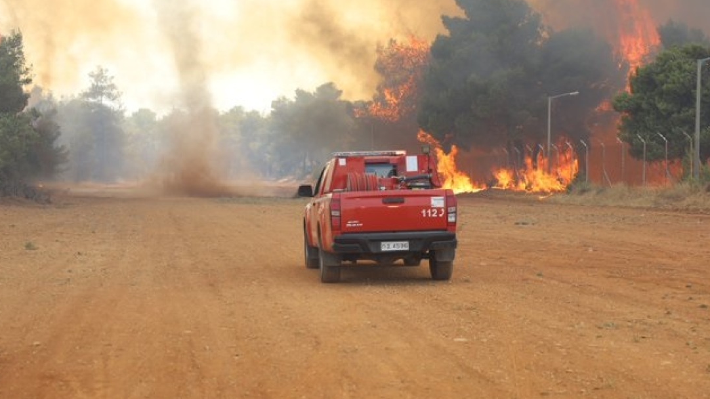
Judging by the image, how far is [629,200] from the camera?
142 ft

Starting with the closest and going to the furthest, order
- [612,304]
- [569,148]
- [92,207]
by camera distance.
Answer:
[612,304]
[92,207]
[569,148]

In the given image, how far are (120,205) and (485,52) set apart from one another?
97.7ft

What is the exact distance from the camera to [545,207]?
1746 inches

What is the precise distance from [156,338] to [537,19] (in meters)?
63.6

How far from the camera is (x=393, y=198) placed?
14387 millimetres

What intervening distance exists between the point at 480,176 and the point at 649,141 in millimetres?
27465

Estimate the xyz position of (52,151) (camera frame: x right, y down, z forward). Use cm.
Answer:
(-1977, -311, 6500)

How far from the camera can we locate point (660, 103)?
47253 mm

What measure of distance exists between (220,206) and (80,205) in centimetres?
935

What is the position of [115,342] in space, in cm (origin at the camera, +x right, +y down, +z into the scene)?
(-234, 141, 974)

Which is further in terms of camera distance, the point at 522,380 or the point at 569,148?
the point at 569,148

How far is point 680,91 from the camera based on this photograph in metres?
46.6

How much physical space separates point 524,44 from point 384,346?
62030mm

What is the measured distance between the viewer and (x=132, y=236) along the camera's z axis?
86.0 ft

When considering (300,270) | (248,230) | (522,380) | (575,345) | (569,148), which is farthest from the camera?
(569,148)

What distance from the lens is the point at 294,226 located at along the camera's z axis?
30894 mm

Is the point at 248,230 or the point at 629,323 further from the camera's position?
the point at 248,230

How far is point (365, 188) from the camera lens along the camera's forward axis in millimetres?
15228

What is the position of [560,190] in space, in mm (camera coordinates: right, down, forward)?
(12135, -524, 58988)

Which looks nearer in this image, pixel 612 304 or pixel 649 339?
pixel 649 339

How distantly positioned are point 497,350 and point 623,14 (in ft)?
212

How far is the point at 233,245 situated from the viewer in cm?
2300
